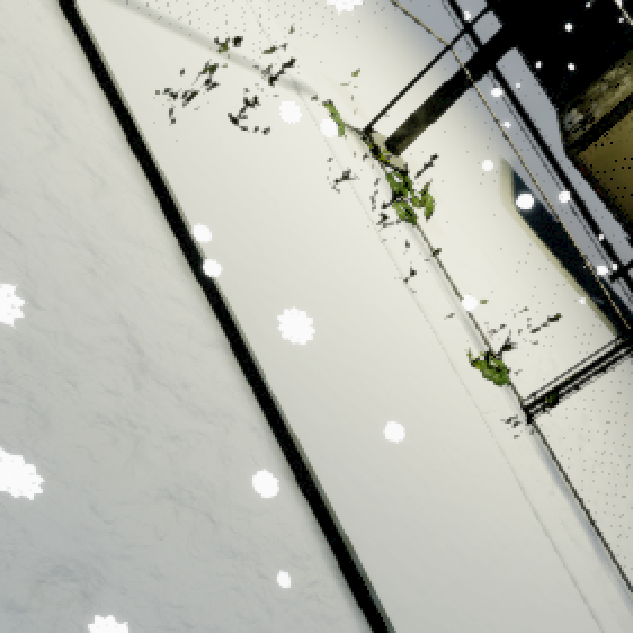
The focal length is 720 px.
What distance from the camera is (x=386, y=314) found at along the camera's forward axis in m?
6.24

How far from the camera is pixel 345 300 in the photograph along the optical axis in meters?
5.89

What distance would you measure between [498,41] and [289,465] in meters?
5.92

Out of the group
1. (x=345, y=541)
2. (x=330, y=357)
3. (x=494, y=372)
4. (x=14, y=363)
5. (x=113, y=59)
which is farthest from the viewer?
(x=494, y=372)

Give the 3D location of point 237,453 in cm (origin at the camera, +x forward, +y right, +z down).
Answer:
(423, -42, 81)

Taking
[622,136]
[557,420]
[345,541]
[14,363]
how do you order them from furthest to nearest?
[622,136] → [557,420] → [345,541] → [14,363]

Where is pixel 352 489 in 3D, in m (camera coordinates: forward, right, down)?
(4.46, 0.24, 1.10)

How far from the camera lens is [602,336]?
12.4 m

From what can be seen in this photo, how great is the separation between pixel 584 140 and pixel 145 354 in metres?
9.68

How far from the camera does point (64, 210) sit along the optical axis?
4.58 metres

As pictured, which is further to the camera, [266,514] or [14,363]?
[266,514]

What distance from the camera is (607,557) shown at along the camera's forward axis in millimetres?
6778

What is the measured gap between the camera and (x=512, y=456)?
622cm

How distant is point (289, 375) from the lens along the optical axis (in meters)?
4.77

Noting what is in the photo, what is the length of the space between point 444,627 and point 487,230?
7.71 meters

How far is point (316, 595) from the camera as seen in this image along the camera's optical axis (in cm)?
391

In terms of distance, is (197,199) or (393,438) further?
(197,199)

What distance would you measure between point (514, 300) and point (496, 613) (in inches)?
224

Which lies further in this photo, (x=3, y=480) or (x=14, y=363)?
(x=14, y=363)

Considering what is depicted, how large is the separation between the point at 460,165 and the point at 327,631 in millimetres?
9483

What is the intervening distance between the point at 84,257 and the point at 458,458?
2994mm

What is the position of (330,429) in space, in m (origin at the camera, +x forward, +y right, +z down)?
(4.68, 0.11, 0.74)

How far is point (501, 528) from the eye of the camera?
17.7 feet
